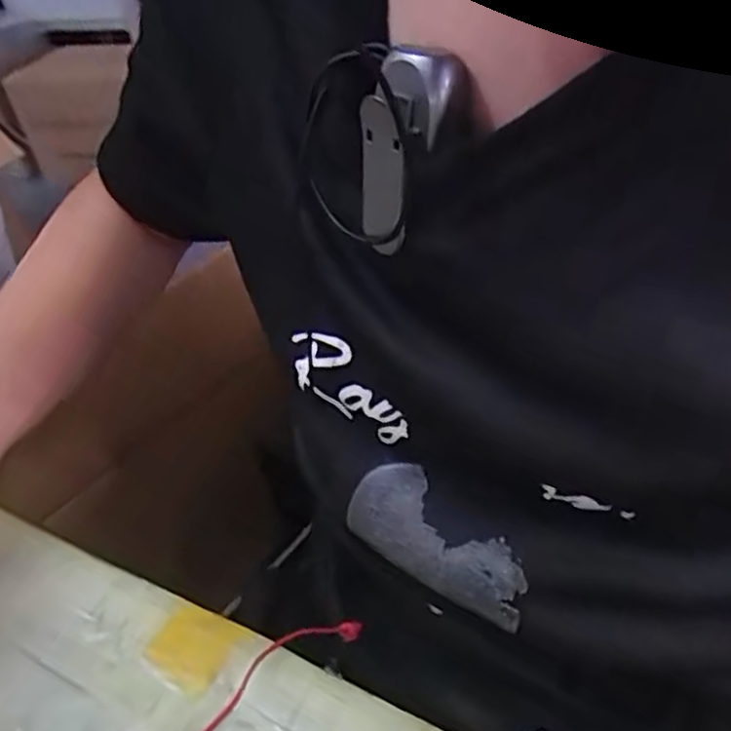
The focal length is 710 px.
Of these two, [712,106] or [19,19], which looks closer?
[712,106]

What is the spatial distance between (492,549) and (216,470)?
0.777 metres

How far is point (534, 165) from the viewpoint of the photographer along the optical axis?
18.9 cm

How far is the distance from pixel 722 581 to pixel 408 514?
11.3 centimetres

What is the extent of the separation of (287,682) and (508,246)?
0.653 ft

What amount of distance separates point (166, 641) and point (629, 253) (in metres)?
0.245

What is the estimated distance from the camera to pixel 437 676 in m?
0.307

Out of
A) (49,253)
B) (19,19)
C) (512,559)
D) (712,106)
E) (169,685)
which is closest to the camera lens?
(712,106)

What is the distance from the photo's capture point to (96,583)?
0.332 m

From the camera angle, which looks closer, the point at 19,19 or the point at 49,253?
the point at 49,253

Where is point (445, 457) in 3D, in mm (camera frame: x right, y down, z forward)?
(30, 34, 266)

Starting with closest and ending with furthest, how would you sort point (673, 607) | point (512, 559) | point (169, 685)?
point (673, 607) → point (512, 559) → point (169, 685)

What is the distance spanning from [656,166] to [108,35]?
2746 mm

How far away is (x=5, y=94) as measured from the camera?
2178 mm

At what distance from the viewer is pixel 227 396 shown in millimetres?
998

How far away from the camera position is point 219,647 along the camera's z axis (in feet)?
0.994

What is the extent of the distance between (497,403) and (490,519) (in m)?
0.055

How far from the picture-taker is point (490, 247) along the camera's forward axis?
0.660 ft

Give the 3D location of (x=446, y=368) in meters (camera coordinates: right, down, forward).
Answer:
(0.027, 0.001, 0.237)

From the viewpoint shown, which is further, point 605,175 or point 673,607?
point 673,607

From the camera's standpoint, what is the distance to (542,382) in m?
0.218

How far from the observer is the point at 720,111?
0.558ft

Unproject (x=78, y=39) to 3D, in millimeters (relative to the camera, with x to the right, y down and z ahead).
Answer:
(-967, -1098, 2406)
